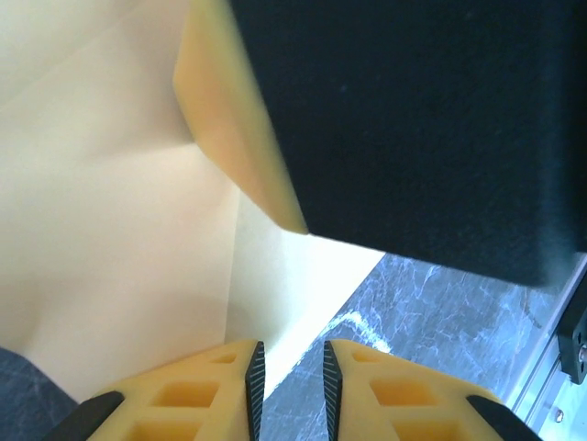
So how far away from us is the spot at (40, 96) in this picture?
6 cm

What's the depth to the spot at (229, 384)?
7 cm

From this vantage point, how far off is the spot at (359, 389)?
7 cm

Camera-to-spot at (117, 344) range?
8 cm

